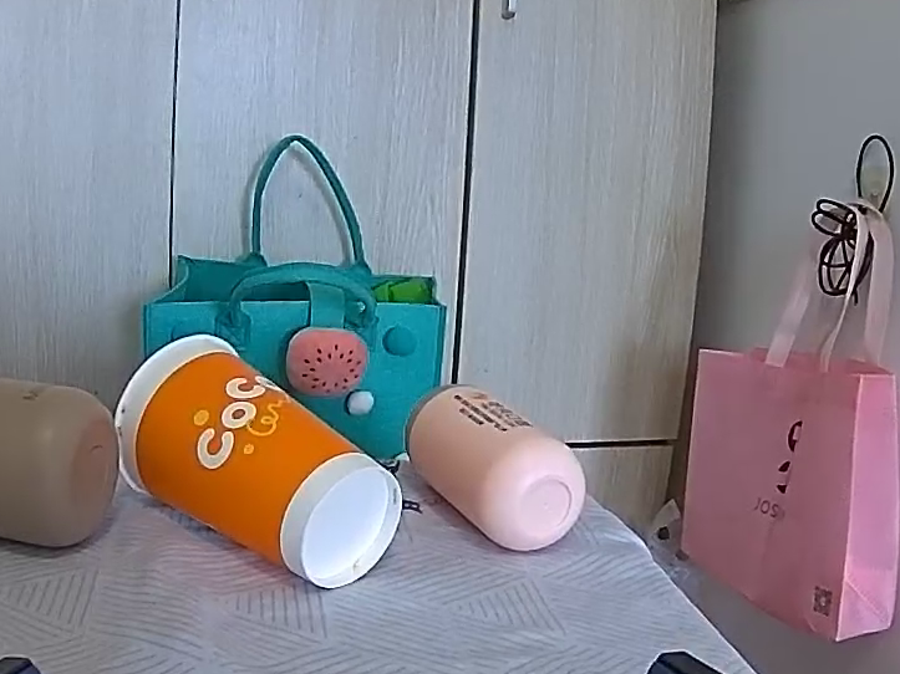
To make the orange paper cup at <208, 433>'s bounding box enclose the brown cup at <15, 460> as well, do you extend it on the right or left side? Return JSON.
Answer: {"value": "left"}
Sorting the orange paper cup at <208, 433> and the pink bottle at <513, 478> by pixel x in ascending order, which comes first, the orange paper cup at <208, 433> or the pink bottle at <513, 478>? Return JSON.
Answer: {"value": "the orange paper cup"}
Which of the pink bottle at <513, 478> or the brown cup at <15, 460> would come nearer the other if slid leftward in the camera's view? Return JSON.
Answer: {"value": "the pink bottle"}
